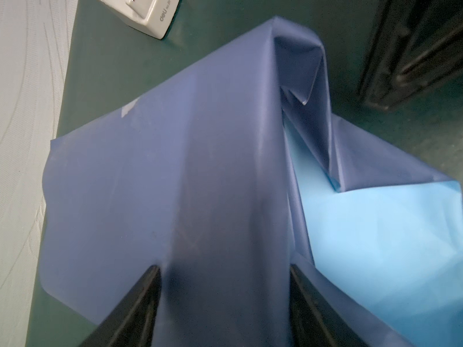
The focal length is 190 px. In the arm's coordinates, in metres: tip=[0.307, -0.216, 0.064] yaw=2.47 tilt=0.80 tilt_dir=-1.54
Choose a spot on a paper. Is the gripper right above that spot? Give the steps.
Paper: pixel (188, 150)
Where the gripper would land: (221, 280)
Error right in the picture ~ -0.008 m
Error up in the picture ~ 0.058 m
Picture right, in the arm's axes = (cos(yaw), sin(yaw)) = (cos(2.47), sin(2.47)) = (-0.783, 0.622)
Picture up, in the arm's axes = (-sin(yaw), cos(yaw)) = (-0.622, -0.783)
Move = error right * picture right + error up * picture up = -0.008 * (-0.783, 0.622) + 0.058 * (-0.622, -0.783) = (-0.030, -0.050) m
New position = tip + move = (0.307, -0.216) + (-0.030, -0.050) = (0.277, -0.266) m
Distance to move = sqrt((-0.030)**2 + (-0.050)**2) = 0.058 m
Lined up (within 0.02 m)? 0.058 >= 0.02, so no
